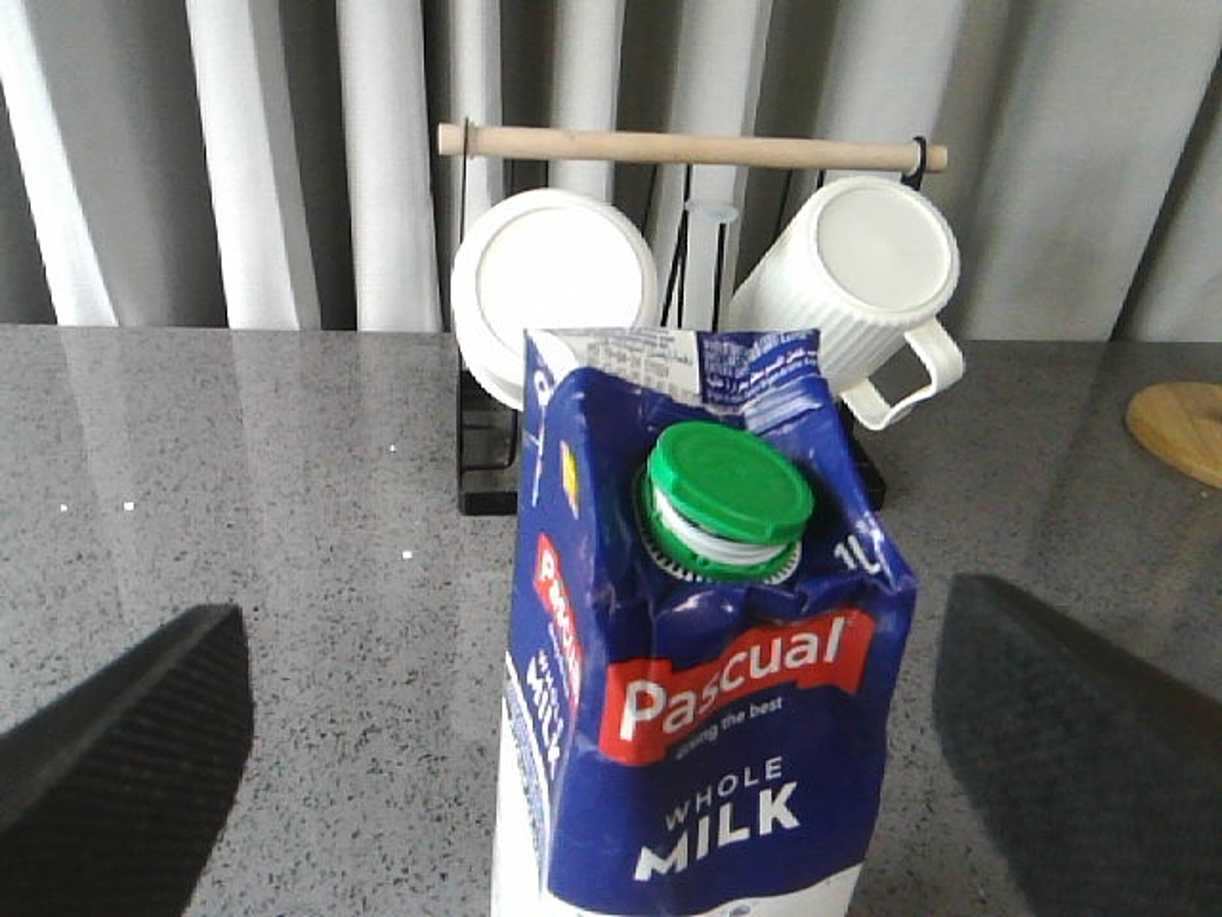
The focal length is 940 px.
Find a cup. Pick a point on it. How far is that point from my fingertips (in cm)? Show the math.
Where the fingertips would meet: at (606, 687), depth ~ 11.6 cm
Cup: at (863, 268), depth ~ 41.0 cm
Ahead = object depth - fingertip depth = 41.0 - 11.6 = 29.4 cm
Right of the fingertips ~ 11.1 cm
Down from the fingertips ~ -9.9 cm
Total distance = sqrt(ahead**2 + right**2 + down**2) = sqrt(29.4**2 + 11.1**2 + (-9.9)**2) = 32.9 cm
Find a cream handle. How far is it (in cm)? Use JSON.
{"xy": [936, 348], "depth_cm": 41.1}
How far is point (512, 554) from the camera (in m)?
0.45
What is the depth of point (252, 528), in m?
0.45
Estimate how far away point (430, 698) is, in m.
0.37
